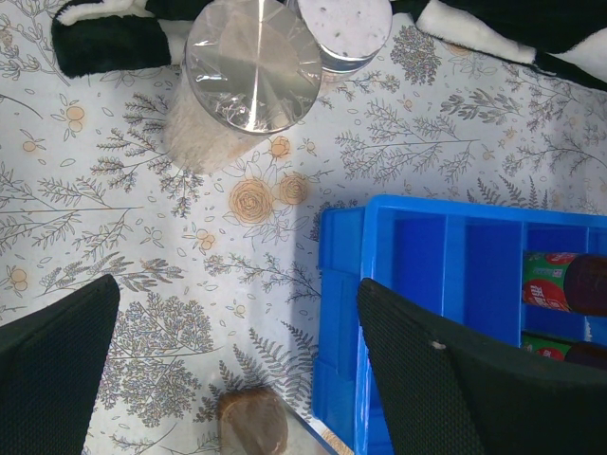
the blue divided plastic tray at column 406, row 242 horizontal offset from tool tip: Right 151 millimetres
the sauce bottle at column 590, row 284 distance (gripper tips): 326 millimetres
